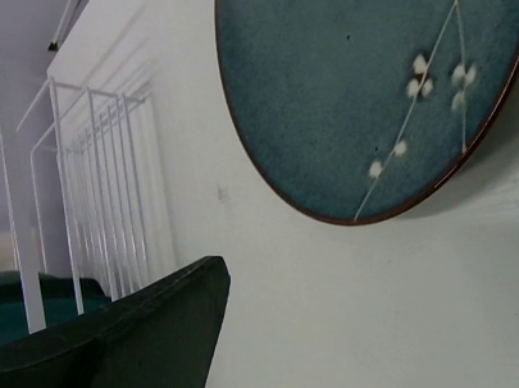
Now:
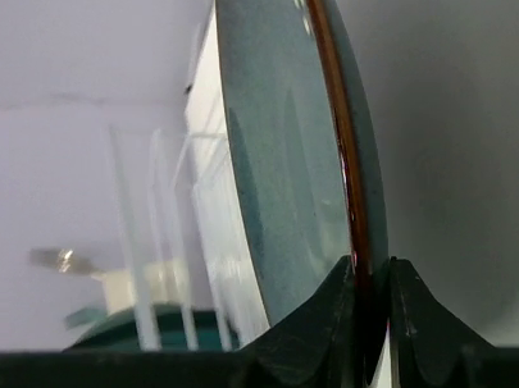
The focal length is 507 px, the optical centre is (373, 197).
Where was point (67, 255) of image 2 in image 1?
out of view
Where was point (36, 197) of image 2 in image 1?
out of view
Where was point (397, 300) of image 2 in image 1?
on the gripper
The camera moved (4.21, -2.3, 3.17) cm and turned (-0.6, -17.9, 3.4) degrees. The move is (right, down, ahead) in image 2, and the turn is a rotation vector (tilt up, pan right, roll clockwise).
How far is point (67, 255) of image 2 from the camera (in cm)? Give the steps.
In image 1: out of view, so can't triangulate
Depth by eye ≈ 70.8 cm
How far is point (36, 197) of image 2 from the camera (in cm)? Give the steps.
In image 1: out of view, so can't triangulate
Depth by eye ≈ 71.8 cm
